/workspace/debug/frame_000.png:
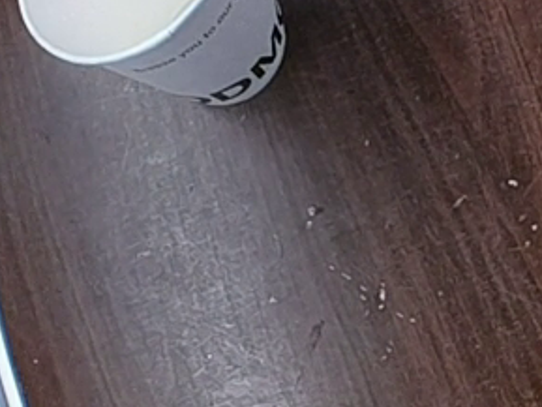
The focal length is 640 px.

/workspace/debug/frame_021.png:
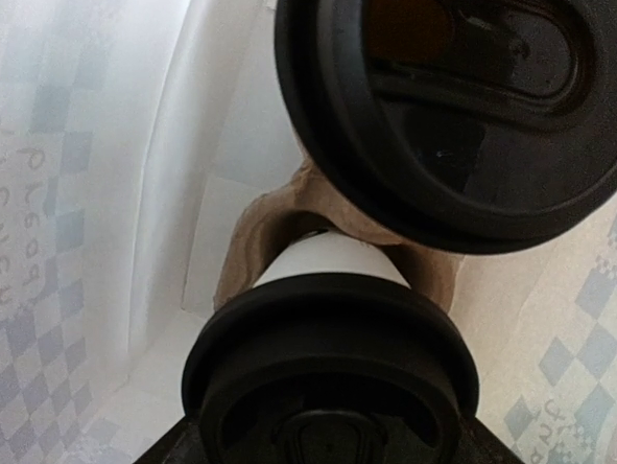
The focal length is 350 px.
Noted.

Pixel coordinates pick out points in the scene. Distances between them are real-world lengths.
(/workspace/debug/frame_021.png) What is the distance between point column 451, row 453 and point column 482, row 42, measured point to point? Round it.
9 cm
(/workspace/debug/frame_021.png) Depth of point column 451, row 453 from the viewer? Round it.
7 cm
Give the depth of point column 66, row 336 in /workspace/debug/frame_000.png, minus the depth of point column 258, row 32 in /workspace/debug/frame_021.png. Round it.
15 cm
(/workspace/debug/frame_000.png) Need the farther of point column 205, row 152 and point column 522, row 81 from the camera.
point column 205, row 152
